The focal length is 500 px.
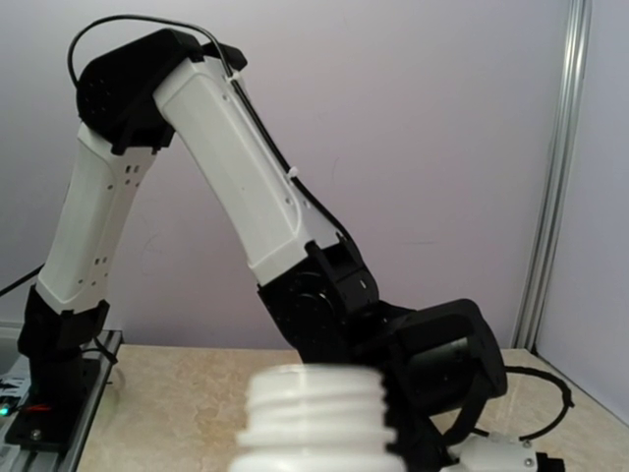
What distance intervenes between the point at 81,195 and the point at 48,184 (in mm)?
337

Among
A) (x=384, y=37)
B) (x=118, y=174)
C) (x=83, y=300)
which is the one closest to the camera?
(x=118, y=174)

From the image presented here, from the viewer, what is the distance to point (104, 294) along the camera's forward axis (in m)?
0.52

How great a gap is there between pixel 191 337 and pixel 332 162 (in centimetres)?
36.5

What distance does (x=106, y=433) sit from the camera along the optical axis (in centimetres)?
51.3

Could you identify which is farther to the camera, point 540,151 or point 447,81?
point 540,151

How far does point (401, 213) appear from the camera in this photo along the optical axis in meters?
0.83

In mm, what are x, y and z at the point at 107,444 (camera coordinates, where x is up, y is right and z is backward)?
(-223, -216, -492)

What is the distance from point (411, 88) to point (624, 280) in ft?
1.50

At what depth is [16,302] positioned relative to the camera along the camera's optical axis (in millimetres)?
748

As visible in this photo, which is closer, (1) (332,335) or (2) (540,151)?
(1) (332,335)

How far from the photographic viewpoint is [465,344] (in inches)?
12.28

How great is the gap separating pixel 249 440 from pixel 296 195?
0.29 meters

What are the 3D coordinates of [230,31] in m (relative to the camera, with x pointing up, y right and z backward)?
(0.304, -0.118, -0.711)

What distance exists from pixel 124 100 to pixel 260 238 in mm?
161

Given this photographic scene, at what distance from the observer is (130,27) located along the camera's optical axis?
69.1cm

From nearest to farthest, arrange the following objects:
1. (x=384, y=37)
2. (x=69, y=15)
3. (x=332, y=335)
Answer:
(x=332, y=335) → (x=69, y=15) → (x=384, y=37)

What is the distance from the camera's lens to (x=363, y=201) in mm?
811

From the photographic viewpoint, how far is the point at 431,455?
13.49 inches

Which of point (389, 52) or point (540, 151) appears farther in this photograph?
point (540, 151)

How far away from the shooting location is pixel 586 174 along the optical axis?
0.80 metres

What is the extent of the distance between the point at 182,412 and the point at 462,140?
0.61m

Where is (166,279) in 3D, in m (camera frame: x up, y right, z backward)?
(-0.069, -0.226, -0.776)
